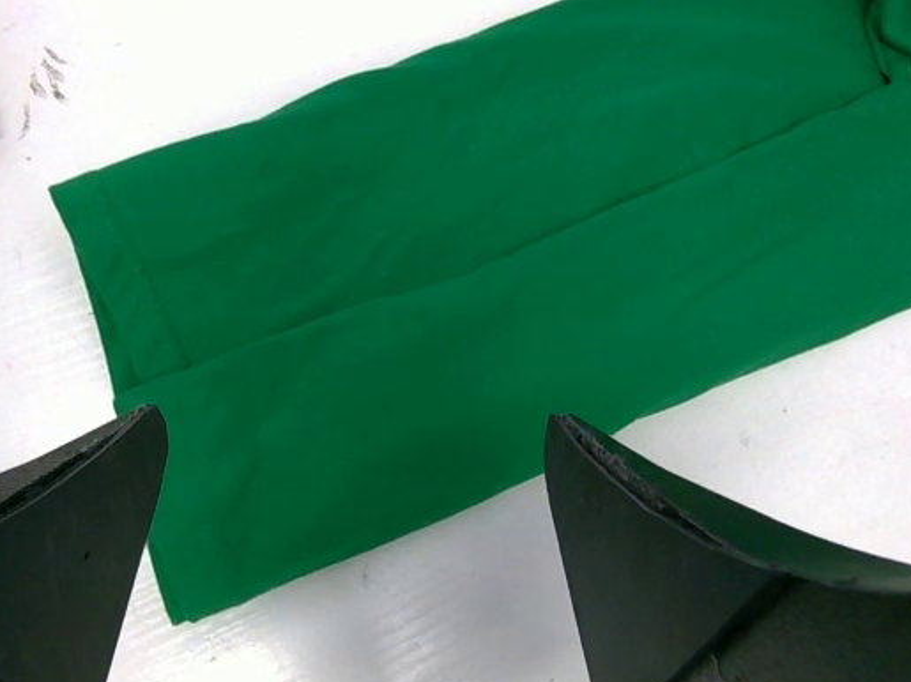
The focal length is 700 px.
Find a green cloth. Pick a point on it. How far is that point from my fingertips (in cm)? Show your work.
Where the fingertips would meet: pixel (351, 426), depth ≈ 14.9 cm
Green cloth: pixel (612, 202), depth ≈ 30.8 cm
Ahead = object depth − fingertip depth = 30.8 − 14.9 = 15.9 cm
Right of the fingertips ≈ 11.0 cm
Down from the fingertips ≈ -8.1 cm
Distance = √(ahead² + right² + down²) = √(15.9² + 11.0² + (-8.1)²) = 21.0 cm
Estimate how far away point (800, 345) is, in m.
0.303
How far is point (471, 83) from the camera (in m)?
0.310
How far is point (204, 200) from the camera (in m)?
0.290
